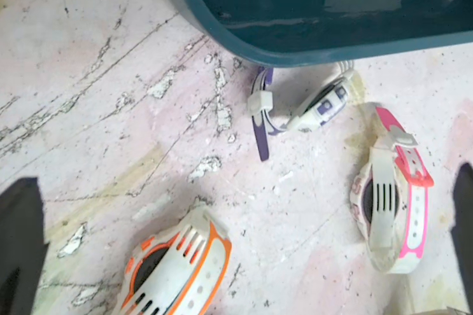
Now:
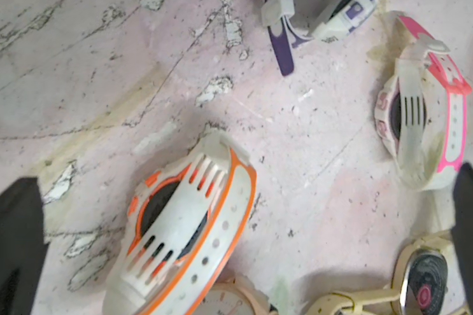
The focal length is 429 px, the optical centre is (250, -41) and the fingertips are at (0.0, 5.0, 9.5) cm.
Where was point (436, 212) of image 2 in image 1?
[409, 296]
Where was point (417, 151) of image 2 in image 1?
[388, 235]
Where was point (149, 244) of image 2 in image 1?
[140, 300]
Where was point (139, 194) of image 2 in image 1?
[135, 256]
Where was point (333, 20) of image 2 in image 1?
[306, 115]
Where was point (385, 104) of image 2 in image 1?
[359, 188]
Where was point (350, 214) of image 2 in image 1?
[324, 290]
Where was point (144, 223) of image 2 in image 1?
[137, 281]
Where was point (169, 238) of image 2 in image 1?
[157, 297]
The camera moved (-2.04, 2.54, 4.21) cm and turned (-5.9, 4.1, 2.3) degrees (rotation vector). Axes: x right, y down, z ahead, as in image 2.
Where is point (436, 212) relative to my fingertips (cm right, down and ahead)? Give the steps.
Match in image 1: (409, 296)
Lens distortion: small
With the camera's turn undone = (409, 296) rotated by (5.9, -4.1, -2.3) degrees = (377, 218)
Parallax in x = 377 - 436 = -59 px
Pixels from centre = 377 - 250 = 127 px
Depth = (focal length * move right - pixels from centre * move ahead) / parallax = (429 * (-2.04) - 127 * 4.21) / (-59) = (-875.16 - 534.67) / (-59) = -1409.83 / (-59) = 23.9 cm
Right of the camera ~ 10.4 cm
Down from the camera ~ 13.3 cm
From the fingertips = (right, down, depth) - fingertips = (10.4, 13.3, 23.9) - (0.0, 5.0, 9.5) = (10.4, 8.3, 14.4) cm
Would closing now pinch that exact spot? no
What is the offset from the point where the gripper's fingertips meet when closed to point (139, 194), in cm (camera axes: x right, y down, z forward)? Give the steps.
Match in image 1: (135, 256)
Lens distortion: small, but non-square pixels can throw off triangulation
Depth ~ 15.7 cm
Right of the camera ~ -4.1 cm
Down from the camera ~ 8.1 cm
From the fingertips = (right, down, depth) - fingertips = (-4.1, 8.1, 15.7) - (0.0, 5.0, 9.5) = (-4.1, 3.1, 6.2) cm
Would closing now pinch that exact spot? no
